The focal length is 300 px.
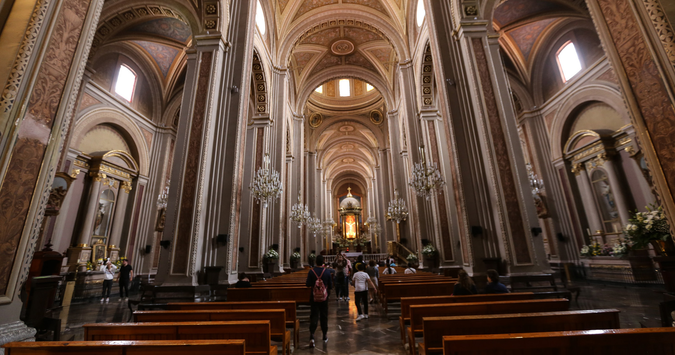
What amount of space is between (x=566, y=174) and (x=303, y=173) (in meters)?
15.1

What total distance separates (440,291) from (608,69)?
10.9 m

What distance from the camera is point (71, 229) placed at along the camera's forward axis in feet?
37.3

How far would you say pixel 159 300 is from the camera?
5887 millimetres

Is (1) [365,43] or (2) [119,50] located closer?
(2) [119,50]

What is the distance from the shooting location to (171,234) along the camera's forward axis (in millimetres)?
6418

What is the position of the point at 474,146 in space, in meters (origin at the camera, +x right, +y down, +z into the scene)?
(3.26, -0.75, 7.14)

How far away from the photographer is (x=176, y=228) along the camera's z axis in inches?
253

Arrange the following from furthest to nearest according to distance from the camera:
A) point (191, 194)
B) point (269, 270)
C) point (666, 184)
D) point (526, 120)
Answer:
point (526, 120) → point (269, 270) → point (191, 194) → point (666, 184)

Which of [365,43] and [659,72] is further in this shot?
[365,43]

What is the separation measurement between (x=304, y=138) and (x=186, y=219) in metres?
18.6

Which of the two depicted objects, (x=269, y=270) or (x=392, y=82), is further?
(x=392, y=82)

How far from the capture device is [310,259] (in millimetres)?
16203

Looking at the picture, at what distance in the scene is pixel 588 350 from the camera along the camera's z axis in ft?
5.96

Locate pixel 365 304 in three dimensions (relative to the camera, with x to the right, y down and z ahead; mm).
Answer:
(568, 2547, 6043)

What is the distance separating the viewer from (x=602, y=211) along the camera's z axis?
11750 millimetres

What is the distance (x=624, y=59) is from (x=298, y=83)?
1767 cm

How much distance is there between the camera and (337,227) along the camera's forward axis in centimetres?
4116

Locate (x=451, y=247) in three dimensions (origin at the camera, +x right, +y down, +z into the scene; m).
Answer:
(3.93, 2.44, 10.38)

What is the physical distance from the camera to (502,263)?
6250 millimetres

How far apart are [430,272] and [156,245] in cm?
1274

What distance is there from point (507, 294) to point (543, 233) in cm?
1326

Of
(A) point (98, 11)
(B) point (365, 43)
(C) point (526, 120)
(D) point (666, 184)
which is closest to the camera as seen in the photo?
(D) point (666, 184)
